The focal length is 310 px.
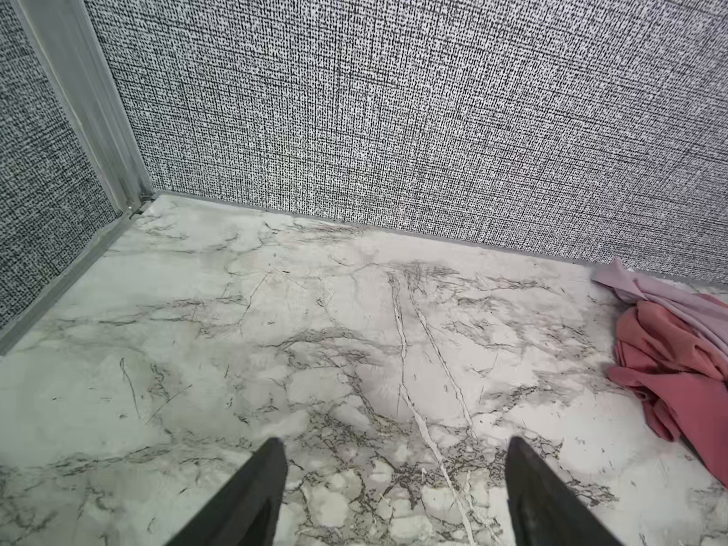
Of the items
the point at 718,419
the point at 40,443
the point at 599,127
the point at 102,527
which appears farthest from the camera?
the point at 599,127

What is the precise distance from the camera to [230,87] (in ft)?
1.330

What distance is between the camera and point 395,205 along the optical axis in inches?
19.22

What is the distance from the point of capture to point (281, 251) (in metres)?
0.415

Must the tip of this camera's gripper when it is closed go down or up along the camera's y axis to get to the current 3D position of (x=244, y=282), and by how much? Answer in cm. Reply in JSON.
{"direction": "up", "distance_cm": 4.2}

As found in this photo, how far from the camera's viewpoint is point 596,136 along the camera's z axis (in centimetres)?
40.0

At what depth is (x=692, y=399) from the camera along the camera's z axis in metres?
0.284

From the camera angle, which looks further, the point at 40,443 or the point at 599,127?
the point at 599,127

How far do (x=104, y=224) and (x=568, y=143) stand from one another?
662 millimetres

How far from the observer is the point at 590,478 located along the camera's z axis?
26.0cm

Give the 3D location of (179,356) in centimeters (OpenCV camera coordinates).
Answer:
(-17.1, 7.4, 30.2)

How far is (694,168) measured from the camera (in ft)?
1.356

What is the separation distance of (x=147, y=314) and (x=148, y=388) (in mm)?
81

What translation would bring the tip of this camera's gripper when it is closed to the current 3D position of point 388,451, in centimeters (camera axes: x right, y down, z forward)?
(1.4, 9.3, 16.9)

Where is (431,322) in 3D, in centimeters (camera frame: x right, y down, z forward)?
(8.4, 5.7, 36.3)

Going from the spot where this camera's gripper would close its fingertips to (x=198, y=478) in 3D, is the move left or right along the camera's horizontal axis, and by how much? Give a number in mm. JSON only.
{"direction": "left", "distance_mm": 131}

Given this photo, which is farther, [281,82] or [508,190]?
[508,190]

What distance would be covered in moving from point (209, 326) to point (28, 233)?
231 mm

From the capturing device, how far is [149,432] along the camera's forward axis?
25.7cm

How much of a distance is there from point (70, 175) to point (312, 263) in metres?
0.308

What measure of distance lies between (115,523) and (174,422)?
6.3cm

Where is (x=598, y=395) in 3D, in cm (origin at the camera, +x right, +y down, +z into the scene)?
(26.6, 12.9, 32.0)

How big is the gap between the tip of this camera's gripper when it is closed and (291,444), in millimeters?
198

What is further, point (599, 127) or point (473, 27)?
point (599, 127)

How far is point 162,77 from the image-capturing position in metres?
0.406

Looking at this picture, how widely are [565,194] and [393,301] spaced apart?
32.5 centimetres

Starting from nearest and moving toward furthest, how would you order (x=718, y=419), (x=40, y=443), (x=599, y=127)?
(x=40, y=443) → (x=718, y=419) → (x=599, y=127)
